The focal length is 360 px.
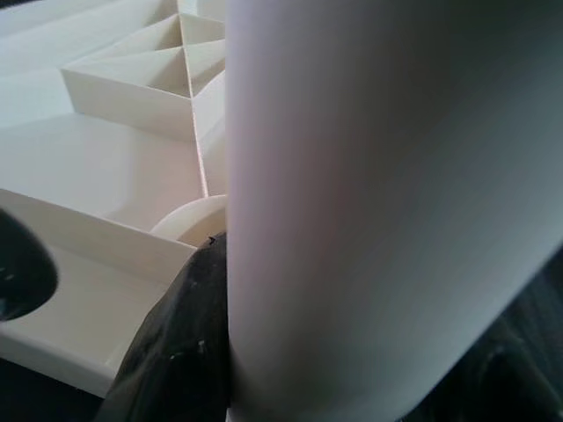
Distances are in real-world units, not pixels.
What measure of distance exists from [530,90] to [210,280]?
56 millimetres

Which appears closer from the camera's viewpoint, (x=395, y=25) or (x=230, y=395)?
(x=395, y=25)

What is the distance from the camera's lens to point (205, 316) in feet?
0.198

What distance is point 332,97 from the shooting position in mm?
45

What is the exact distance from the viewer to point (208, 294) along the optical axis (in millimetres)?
63

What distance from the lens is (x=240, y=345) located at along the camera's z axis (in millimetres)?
60

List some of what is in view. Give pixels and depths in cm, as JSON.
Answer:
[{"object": "leg", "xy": [378, 202], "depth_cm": 5.0}]

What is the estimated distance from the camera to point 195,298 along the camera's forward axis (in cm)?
6.3

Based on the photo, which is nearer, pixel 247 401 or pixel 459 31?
pixel 459 31

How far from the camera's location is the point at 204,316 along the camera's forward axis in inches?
2.38

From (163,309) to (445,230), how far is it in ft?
0.157

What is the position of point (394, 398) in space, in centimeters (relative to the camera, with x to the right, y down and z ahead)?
(1.9, 3.2, 5.8)

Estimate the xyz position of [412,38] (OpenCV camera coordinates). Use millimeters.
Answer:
(15, -19, 41)

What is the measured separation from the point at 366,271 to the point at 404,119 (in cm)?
2.4

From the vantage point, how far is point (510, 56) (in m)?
0.040

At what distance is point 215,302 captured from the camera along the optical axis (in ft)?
0.204

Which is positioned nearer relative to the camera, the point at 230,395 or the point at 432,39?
the point at 432,39
